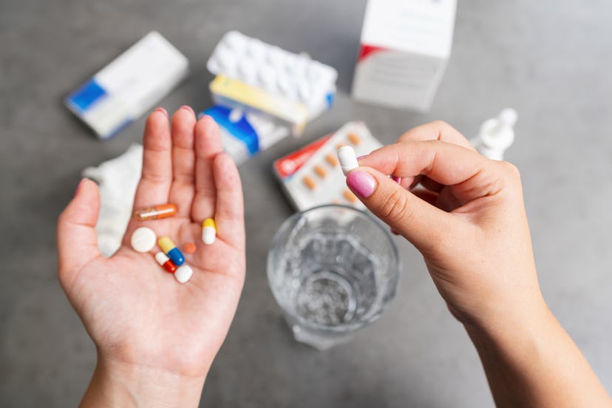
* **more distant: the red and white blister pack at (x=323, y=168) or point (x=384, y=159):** The red and white blister pack at (x=323, y=168)
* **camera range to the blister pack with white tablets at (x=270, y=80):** 518 mm
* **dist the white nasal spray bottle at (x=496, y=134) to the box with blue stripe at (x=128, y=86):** 305 mm
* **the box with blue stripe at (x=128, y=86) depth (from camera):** 546 mm
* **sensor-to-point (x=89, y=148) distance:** 539 mm
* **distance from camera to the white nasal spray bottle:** 484 mm
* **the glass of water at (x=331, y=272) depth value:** 497 mm
